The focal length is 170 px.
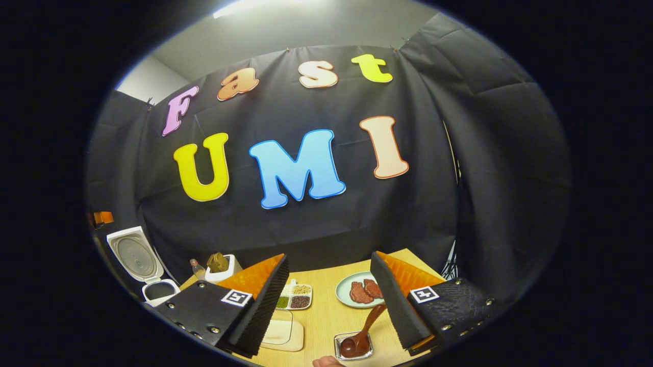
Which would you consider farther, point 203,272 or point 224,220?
point 224,220

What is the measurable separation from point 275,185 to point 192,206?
44.4 centimetres

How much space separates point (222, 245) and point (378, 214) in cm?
69.8

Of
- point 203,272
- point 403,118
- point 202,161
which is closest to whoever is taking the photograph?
point 203,272

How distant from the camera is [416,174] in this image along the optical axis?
64.6 centimetres

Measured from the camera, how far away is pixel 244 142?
590 millimetres

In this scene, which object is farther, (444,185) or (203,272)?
(444,185)

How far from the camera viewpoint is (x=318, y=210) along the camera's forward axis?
0.62m

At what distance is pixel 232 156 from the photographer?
583mm

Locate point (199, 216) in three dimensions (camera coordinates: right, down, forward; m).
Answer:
(-0.580, 0.155, 0.567)

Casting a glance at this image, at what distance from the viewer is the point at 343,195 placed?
2.064 feet

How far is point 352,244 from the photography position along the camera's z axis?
0.63 metres

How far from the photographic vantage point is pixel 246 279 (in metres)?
0.09

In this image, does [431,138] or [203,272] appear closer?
[203,272]

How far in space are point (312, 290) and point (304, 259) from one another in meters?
0.16

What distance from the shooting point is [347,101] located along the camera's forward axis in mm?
637

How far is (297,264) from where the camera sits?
2.011ft

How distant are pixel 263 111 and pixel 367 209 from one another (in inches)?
25.17

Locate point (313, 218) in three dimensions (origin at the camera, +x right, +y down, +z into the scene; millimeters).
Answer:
(-54, 140, 618)

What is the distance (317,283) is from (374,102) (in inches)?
35.62

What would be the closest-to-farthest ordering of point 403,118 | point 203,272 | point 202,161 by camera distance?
point 203,272 < point 202,161 < point 403,118

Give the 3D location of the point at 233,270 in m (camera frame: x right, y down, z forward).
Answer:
(-0.324, 0.327, 0.428)

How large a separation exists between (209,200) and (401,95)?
1.07 meters
